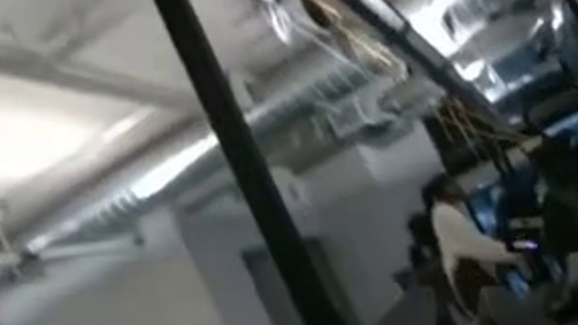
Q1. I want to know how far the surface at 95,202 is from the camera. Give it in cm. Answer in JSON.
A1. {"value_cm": 555.2}

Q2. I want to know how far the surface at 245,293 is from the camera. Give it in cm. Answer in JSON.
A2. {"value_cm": 575.2}

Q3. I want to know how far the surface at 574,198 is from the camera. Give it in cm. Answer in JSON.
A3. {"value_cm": 55.7}

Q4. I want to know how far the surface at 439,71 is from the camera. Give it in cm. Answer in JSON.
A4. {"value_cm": 506.1}

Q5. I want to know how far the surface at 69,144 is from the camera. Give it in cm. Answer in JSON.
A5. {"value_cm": 512.8}

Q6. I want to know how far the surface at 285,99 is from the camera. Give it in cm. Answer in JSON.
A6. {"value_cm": 555.3}

